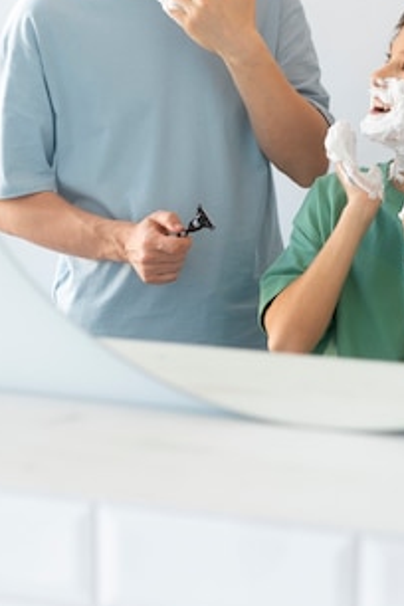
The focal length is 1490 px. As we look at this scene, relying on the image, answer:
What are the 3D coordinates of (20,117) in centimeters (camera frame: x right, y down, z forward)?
(-11, -11, 90)

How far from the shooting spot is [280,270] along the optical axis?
2.81 ft

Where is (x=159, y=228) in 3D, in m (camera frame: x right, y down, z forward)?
(-0.02, -0.04, 0.87)

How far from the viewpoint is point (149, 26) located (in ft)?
2.83

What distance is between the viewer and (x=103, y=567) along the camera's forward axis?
84cm

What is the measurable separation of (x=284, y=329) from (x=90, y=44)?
0.66ft

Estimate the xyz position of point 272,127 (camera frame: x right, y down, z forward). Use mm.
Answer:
(40, -100, 845)

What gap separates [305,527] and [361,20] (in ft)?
0.90

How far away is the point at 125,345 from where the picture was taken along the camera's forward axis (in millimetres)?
913

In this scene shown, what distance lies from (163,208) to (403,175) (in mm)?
141

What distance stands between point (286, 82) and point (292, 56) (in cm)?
1

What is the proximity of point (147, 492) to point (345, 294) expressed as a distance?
0.16 m

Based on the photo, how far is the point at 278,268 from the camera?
0.86m

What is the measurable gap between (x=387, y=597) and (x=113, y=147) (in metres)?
0.30

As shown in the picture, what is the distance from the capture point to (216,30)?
0.85 m

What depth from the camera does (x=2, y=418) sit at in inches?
36.7

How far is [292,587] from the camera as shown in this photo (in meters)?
0.80

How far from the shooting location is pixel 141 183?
873 millimetres
